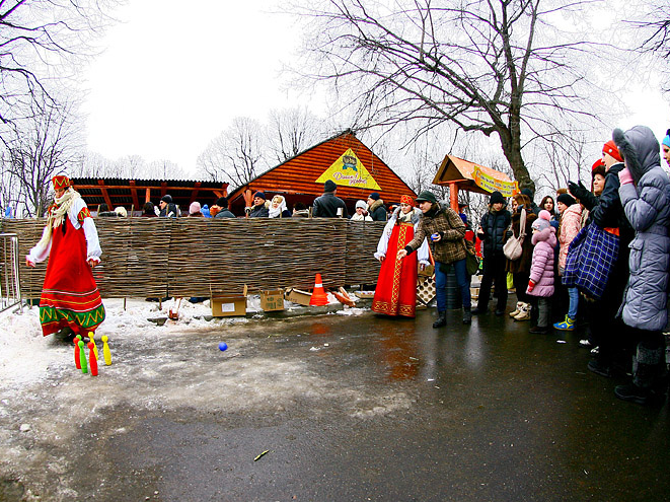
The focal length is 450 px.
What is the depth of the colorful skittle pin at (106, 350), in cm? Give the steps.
Endpoints: (103, 334), (109, 365)
Actual size: about 31.7 cm
Size in the image = sqrt((109 - 103)^2 + (365 - 334)^2) = 32 px
Depth = focal length * actual size / size in the image = 450 * 31.7 / 32 = 445.8 cm
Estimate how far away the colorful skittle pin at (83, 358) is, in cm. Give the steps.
Endpoints: (80, 340), (85, 373)
Actual size: about 32.3 cm
Size in the image = sqrt((85 - 80)^2 + (373 - 340)^2) = 33 px
Depth = focal length * actual size / size in the image = 450 * 32.3 / 33 = 440.5 cm
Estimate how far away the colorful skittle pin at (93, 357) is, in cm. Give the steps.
Endpoints: (91, 334), (94, 376)
Actual size: about 40.2 cm
Size in the image = sqrt((94 - 91)^2 + (376 - 334)^2) = 42 px
Depth = focal length * actual size / size in the image = 450 * 40.2 / 42 = 430.7 cm
